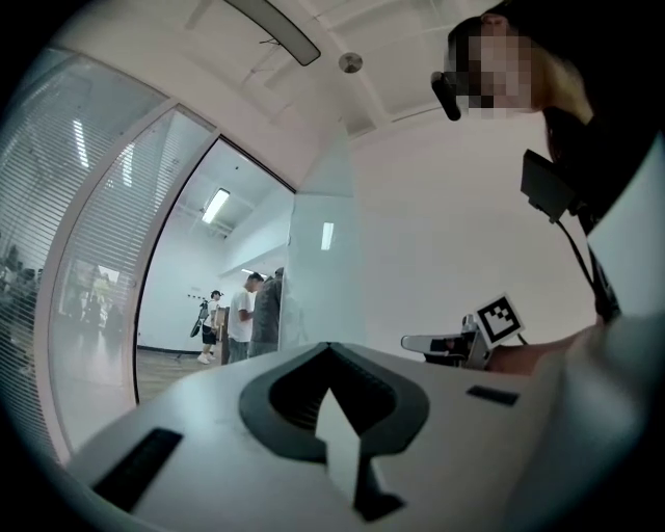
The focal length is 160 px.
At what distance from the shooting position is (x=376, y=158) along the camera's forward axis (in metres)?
1.587

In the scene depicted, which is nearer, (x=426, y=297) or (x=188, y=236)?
(x=426, y=297)

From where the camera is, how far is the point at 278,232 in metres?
2.409

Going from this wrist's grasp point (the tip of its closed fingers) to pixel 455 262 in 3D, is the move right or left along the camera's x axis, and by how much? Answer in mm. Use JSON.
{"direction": "right", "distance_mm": 783}

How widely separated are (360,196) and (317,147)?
1388 mm

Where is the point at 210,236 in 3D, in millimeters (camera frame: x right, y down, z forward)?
(-3269, -800, 3546)

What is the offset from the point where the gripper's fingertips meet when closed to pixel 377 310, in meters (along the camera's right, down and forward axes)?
(0.309, 0.257, 0.948)

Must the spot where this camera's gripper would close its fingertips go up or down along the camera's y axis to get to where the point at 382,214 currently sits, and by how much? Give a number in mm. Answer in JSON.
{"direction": "up", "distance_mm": 504}

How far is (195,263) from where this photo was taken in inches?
123.28

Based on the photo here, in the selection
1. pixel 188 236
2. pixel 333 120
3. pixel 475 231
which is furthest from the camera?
pixel 188 236

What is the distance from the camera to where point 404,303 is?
97.3 centimetres

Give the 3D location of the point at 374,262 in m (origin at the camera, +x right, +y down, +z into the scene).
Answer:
(0.324, -0.030, 1.188)

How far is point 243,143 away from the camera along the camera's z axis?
99.8cm

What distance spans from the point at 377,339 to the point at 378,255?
0.622 metres

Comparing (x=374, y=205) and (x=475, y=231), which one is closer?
(x=475, y=231)

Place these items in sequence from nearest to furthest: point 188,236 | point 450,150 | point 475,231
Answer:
point 475,231
point 450,150
point 188,236

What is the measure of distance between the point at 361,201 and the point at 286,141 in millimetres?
1103

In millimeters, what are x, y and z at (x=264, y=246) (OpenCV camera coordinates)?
(-1163, -332, 2543)

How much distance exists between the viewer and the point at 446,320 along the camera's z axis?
0.790 meters

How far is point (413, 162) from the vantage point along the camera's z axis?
1292 millimetres

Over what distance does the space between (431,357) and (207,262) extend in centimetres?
465.1

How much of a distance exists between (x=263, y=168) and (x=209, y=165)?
2.228 m

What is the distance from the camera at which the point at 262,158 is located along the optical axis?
115.5 cm

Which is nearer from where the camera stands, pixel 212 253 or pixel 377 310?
pixel 377 310

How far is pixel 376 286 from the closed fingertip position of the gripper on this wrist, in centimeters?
106.2

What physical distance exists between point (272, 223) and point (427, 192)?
236.7 centimetres

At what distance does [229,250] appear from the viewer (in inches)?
139.42
